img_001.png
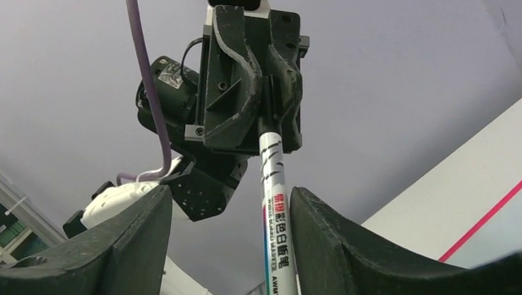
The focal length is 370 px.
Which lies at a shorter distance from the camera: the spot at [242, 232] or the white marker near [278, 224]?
The white marker near [278, 224]

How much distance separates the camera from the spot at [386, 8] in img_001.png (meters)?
0.784 m

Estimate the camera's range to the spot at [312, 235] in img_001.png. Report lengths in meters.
0.103 m

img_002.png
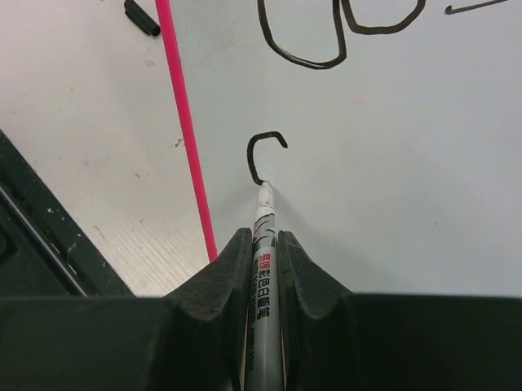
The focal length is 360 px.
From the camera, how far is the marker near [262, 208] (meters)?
0.161 m

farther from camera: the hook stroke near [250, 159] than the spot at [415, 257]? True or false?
False

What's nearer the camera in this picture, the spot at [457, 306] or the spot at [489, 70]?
The spot at [457, 306]

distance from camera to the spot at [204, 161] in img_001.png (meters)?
0.353 m

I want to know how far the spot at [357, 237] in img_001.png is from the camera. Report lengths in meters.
0.090 m

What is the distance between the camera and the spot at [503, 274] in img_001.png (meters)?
0.037 m

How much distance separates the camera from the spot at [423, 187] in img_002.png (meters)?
0.188 m

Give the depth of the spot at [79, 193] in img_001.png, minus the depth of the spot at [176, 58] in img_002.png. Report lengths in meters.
0.643 m

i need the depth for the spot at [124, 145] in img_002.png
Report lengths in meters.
0.306 m

